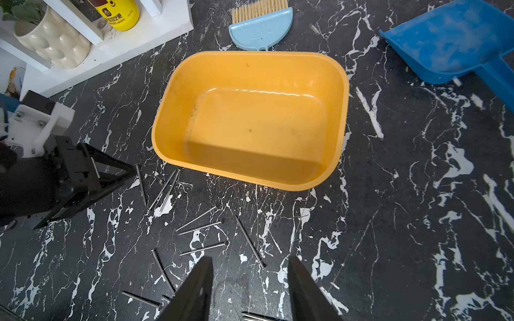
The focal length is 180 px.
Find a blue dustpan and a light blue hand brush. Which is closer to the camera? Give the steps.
Blue dustpan: pixel (457, 39), depth ≈ 25.1 cm
Light blue hand brush: pixel (259, 27), depth ≈ 34.4 cm
Comparison: 25.1 < 34.4
Answer: blue dustpan
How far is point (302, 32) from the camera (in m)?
0.324
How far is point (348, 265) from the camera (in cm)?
21.8
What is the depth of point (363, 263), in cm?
21.5
